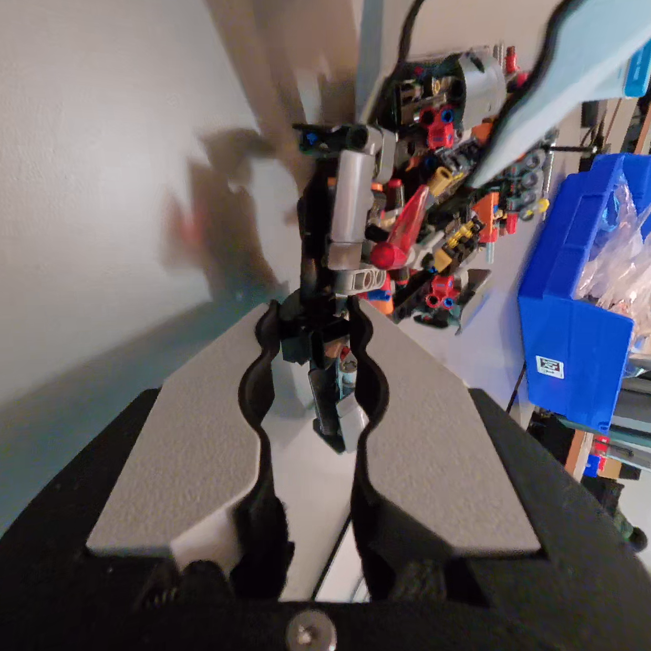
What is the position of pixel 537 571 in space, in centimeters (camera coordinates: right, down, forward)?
(3.0, 3.5, 5.9)

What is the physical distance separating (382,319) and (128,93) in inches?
3.39

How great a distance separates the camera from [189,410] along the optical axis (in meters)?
0.086

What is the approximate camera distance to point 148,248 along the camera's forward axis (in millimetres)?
117

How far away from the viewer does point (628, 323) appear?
388 mm

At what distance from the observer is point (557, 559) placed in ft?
0.200

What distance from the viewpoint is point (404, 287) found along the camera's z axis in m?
0.184

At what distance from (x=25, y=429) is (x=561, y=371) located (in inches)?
21.92

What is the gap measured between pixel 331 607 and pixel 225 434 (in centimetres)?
3.8

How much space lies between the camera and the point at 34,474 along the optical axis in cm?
10.2

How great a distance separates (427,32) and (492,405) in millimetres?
200

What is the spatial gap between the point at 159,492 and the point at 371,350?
2.29 inches

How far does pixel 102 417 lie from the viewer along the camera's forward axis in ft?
0.374

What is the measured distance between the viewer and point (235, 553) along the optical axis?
0.070 meters

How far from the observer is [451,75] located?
0.159 meters

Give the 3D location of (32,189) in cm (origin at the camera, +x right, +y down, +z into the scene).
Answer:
(-6.4, -2.9, 9.3)

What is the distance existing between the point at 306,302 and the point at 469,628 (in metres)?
0.095

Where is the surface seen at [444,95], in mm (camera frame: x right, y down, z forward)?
(42, -82, 157)
